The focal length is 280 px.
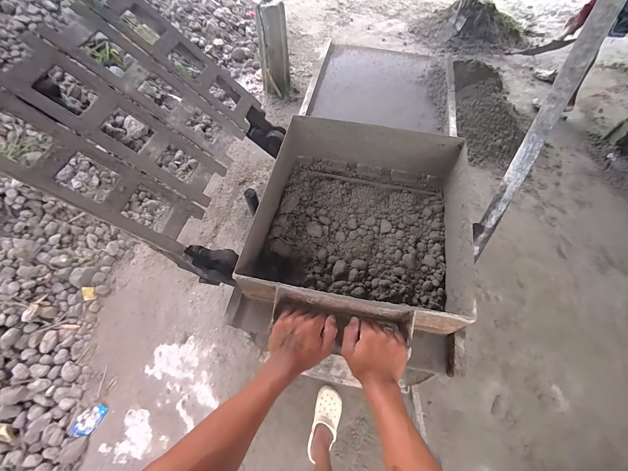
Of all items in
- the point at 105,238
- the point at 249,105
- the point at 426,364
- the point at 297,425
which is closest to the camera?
the point at 426,364

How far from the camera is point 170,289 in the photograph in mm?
1549

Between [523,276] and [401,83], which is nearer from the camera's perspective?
[401,83]

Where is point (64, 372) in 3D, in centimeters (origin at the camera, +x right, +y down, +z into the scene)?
(-119.8, 66.0, 135.9)

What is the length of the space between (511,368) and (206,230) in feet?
5.838

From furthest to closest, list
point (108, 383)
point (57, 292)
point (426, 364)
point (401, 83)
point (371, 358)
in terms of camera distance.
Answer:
1. point (57, 292)
2. point (108, 383)
3. point (401, 83)
4. point (426, 364)
5. point (371, 358)

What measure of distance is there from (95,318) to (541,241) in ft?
8.336

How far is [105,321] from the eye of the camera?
4.948 ft

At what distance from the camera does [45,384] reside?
1.320 m

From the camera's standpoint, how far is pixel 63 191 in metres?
0.476

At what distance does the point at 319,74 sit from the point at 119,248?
1502 millimetres

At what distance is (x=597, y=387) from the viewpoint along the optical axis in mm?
1375

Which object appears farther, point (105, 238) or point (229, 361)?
point (105, 238)

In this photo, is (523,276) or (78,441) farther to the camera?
(523,276)

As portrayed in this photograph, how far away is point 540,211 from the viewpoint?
6.171 ft

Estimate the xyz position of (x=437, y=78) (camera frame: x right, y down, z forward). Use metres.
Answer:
(0.477, -0.604, 1.089)

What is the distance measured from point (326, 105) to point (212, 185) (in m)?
1.134

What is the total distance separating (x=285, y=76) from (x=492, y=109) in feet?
5.217

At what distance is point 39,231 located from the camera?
5.249 ft

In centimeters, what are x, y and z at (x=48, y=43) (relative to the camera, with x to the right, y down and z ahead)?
(-47.5, -34.3, 50.5)

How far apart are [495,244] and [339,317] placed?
144.0 centimetres

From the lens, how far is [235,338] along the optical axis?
1.398 metres

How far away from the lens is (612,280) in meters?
1.539
